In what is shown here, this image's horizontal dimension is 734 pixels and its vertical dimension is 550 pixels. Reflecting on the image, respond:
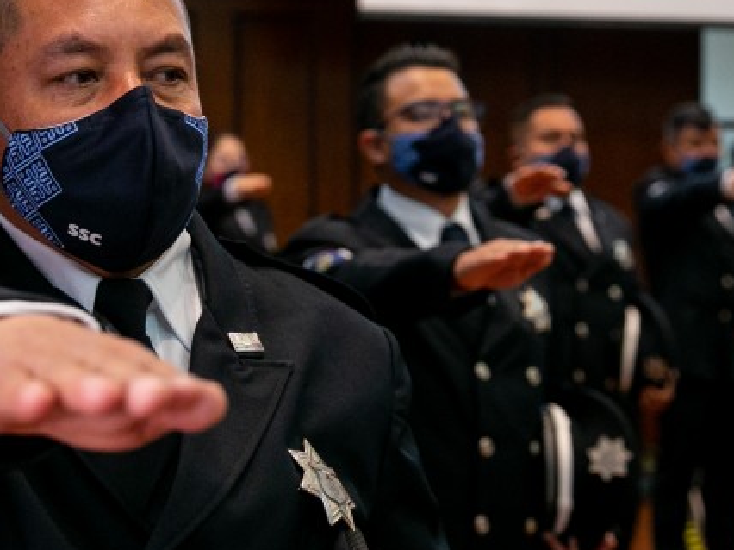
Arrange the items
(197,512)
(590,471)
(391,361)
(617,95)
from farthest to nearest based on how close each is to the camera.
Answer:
1. (617,95)
2. (590,471)
3. (391,361)
4. (197,512)

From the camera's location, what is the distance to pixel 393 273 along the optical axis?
7.82 feet

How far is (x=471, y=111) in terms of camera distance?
292 cm

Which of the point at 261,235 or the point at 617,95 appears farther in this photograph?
the point at 617,95

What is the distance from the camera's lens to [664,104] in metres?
6.93

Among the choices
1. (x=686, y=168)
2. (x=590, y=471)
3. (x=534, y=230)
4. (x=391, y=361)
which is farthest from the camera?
(x=686, y=168)

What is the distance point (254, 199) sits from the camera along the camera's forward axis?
586 centimetres

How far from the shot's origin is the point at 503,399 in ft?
8.75

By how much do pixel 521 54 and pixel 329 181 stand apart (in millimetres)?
1139

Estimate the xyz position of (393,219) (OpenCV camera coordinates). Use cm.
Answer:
(5, -11, 282)

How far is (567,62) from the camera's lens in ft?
22.2

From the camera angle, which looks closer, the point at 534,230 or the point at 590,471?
the point at 590,471

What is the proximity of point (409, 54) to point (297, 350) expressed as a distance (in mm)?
1818

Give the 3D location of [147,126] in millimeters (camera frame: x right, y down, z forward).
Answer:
(-198, -133, 1241)

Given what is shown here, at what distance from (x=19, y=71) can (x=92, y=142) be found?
0.11 m

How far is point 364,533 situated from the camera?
139 cm

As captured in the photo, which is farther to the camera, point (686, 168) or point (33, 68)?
point (686, 168)

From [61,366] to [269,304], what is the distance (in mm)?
538

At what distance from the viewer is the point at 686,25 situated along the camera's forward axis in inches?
234

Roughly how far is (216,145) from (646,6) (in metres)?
1.91

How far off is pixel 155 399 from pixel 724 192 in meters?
4.14

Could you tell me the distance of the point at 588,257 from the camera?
425 centimetres

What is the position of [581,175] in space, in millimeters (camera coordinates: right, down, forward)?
(671, -313, 4355)
